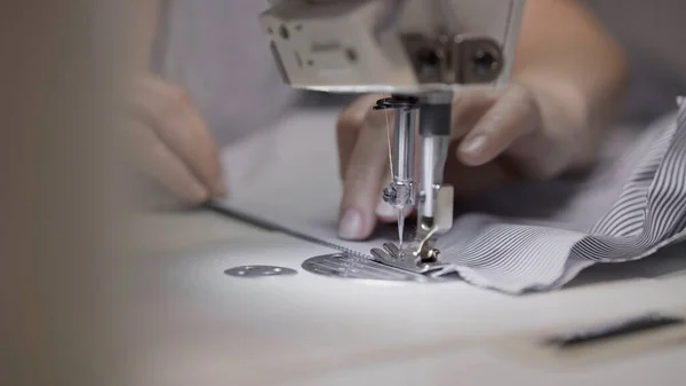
Could you tell me how long the metal throat plate at (364, 269) is in the real world? (in inches)
Answer:
2.1 inches.
distance camera the presser foot at (411, 257)
(in inches)
Answer:
16.5 inches.
what length is the metal disc on table at (260, 272)
(in inches)
Answer:
1.0 inches.
